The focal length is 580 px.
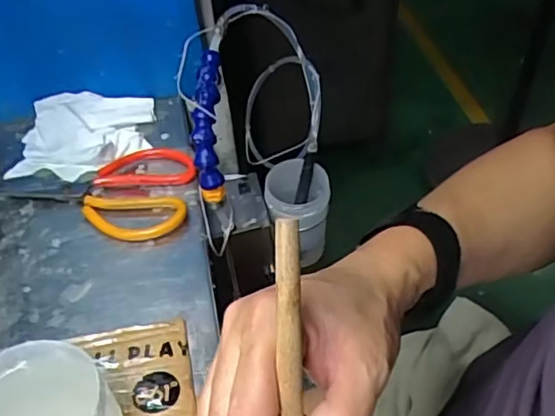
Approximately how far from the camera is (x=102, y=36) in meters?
0.71

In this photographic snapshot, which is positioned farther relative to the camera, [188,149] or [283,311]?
[188,149]

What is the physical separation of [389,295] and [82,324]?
1.008 ft

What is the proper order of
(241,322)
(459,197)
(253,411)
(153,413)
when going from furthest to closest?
1. (153,413)
2. (459,197)
3. (241,322)
4. (253,411)

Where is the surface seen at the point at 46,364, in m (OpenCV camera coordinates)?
(-0.155, 0.105, 0.399)

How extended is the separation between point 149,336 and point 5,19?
1.312 feet

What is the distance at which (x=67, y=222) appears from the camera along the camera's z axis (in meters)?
0.59

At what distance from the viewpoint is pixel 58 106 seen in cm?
70.5

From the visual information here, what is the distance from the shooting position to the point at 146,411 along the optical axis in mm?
429

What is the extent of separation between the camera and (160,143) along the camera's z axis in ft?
2.24

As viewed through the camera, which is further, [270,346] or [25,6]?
[25,6]

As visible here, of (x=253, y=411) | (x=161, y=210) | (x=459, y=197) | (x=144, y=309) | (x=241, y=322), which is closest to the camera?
(x=253, y=411)

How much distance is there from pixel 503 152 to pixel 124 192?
379mm

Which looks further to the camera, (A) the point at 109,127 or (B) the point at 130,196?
(A) the point at 109,127

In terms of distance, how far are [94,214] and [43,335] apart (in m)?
0.13

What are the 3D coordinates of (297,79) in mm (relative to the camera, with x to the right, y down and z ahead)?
(46, -302, 1353)

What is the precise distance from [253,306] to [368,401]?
64mm

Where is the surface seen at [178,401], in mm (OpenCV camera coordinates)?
(-73, 143, 432)

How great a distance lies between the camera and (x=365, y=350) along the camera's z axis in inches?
10.14

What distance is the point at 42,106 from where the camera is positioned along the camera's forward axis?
2.342 feet

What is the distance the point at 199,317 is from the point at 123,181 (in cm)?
19.7

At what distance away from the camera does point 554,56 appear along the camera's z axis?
4.856 ft

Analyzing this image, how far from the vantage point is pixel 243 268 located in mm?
704
